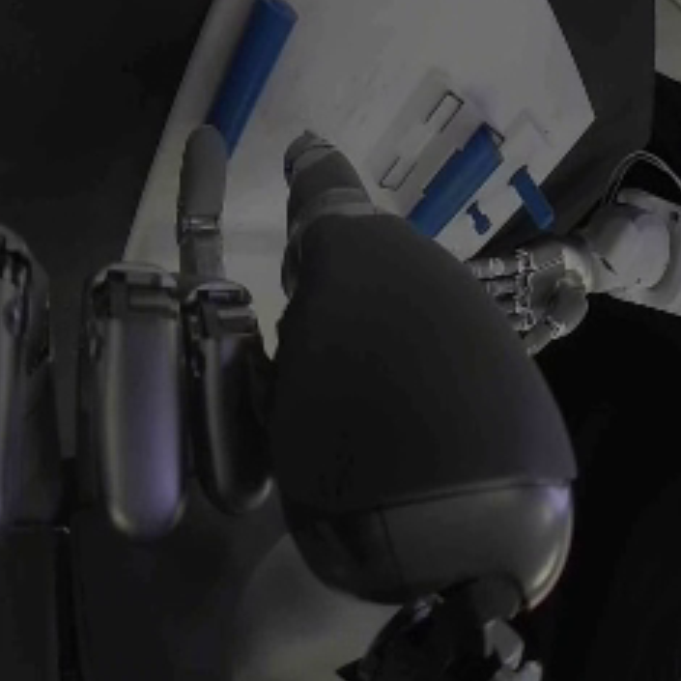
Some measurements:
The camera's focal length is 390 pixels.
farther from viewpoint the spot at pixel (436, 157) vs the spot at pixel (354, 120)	The spot at pixel (436, 157)
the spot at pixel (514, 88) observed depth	20.7cm
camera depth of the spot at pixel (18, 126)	8.8cm
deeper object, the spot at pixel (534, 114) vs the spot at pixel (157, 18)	The spot at pixel (534, 114)
